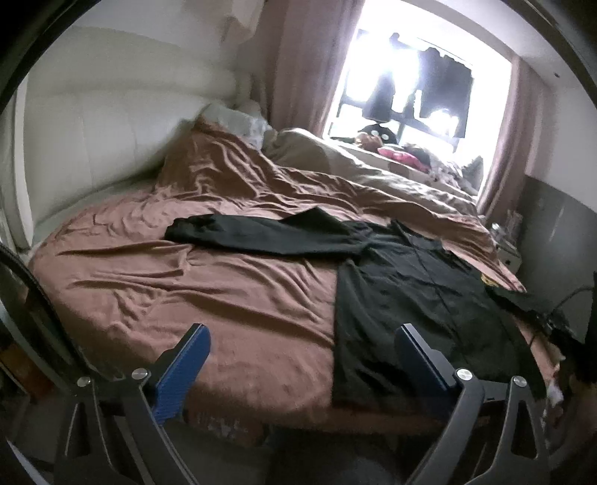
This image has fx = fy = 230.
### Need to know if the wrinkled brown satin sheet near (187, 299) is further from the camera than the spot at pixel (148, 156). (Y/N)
N

